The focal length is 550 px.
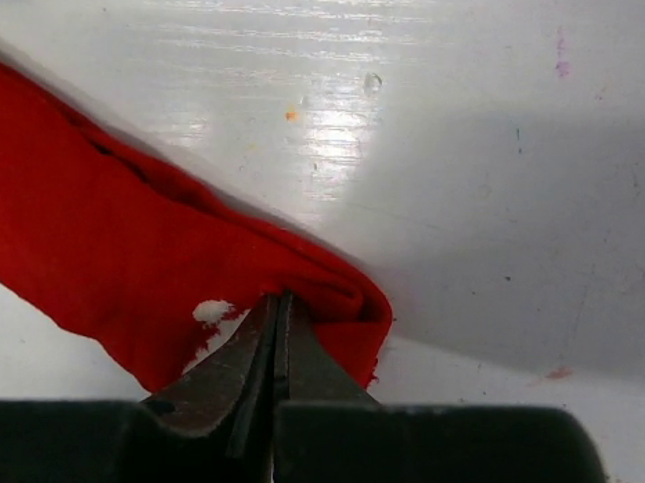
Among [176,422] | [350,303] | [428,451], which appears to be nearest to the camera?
[428,451]

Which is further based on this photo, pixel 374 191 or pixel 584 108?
pixel 374 191

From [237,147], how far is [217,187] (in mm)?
14

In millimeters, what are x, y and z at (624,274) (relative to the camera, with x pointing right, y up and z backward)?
(67, -7, -123)

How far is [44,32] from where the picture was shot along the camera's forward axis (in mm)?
139

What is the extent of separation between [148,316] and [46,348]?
0.07m

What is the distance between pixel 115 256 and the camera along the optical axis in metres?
0.16

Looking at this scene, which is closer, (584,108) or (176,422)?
(176,422)

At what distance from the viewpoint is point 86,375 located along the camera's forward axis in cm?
20.7

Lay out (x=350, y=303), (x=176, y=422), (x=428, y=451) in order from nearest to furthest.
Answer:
(x=428, y=451)
(x=176, y=422)
(x=350, y=303)

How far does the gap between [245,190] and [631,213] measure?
9.0 centimetres

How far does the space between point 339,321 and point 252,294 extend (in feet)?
0.08

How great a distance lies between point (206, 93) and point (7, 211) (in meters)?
0.08

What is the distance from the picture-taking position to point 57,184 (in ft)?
0.50

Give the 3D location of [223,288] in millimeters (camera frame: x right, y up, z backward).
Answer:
(-28, -13, -152)

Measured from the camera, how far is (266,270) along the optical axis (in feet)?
0.47

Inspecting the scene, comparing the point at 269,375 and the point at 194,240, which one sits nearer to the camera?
the point at 269,375

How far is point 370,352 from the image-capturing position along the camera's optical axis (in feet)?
0.48

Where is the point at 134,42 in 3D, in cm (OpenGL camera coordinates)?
(-4.6, 4.9, -13.2)

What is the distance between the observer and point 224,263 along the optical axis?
0.15m

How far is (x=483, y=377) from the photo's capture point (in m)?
0.15

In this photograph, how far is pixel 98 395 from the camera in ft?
0.69
